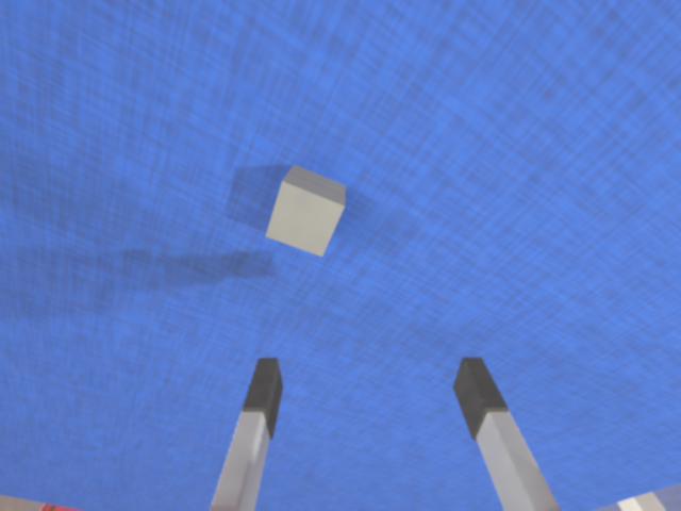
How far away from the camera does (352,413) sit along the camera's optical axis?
0.32 metres

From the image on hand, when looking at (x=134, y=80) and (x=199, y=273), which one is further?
(x=199, y=273)

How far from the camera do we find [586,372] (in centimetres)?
27.1

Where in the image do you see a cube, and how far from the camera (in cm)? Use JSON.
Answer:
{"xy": [306, 210], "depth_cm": 15.1}

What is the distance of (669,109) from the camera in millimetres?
151

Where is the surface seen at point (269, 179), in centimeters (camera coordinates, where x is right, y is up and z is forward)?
(-4.6, 4.9, 17.8)

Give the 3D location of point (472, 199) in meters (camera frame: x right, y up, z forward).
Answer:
(0.087, 0.037, 0.181)

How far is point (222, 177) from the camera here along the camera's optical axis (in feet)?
0.58

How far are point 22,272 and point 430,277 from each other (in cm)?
33.0

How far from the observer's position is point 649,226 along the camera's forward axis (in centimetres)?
18.8

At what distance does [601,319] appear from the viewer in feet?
0.77

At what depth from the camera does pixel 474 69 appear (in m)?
0.14

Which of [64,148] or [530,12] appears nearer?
[530,12]

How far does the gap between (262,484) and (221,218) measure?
0.47 meters

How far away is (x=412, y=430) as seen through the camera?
13.40 inches

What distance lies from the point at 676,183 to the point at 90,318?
45.8 centimetres

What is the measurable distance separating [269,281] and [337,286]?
0.06 meters

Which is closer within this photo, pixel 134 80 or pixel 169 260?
pixel 134 80
